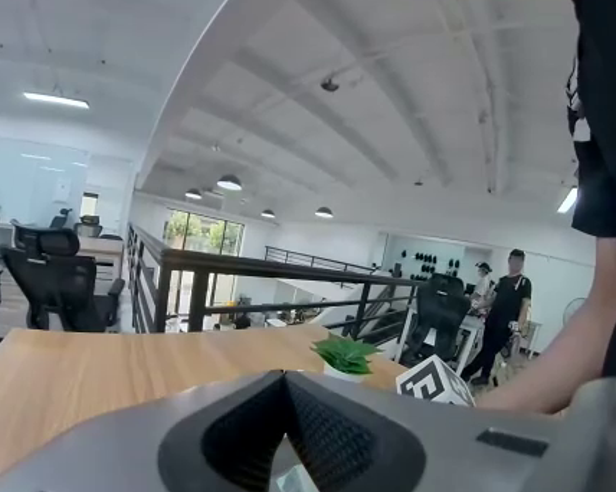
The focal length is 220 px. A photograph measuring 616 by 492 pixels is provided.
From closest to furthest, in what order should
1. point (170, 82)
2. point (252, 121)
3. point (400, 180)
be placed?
1. point (170, 82)
2. point (252, 121)
3. point (400, 180)

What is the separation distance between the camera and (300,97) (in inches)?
134.83

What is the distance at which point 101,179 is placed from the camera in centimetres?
343.6

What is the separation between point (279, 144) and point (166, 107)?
3443 millimetres

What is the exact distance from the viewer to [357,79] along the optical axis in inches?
103.37

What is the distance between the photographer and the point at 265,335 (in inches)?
30.65

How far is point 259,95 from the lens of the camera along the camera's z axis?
3.466 metres

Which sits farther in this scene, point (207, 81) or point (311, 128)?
point (311, 128)

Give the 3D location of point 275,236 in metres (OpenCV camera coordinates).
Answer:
(-1.006, -0.301, 6.743)

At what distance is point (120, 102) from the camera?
3.079 m

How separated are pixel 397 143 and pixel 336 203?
267.5 cm

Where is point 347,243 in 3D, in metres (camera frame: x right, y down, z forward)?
(1.188, -0.072, 6.510)

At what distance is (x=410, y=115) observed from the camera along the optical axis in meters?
3.354

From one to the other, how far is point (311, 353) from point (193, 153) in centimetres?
613.8

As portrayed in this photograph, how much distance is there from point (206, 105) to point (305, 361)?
4643 mm

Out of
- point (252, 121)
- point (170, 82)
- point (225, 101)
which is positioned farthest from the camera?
point (252, 121)

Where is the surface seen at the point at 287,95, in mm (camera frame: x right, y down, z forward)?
(-301, -2525, 3281)

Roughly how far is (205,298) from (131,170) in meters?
5.157

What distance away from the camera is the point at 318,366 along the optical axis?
63.2 centimetres

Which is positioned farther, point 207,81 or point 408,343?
point 408,343

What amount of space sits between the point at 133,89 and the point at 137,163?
5.544ft

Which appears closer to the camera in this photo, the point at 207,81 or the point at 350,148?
the point at 207,81

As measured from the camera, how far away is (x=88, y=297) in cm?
77.4
